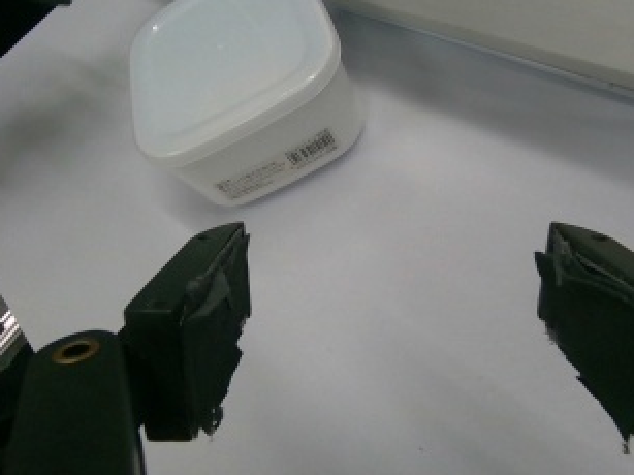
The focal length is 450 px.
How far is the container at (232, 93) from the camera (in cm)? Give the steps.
True size ≈ 11.0 cm
Opposite edges: (138, 137), (337, 38)
Size in pixels = √((337 − 138)² + (137 − 38)²) = 222 px
Depth = focal length × true size ÷ size in pixels = 450 × 11.0 ÷ 222 = 22.3 cm
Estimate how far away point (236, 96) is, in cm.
21.3
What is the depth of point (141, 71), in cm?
24.9
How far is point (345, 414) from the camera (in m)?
0.20
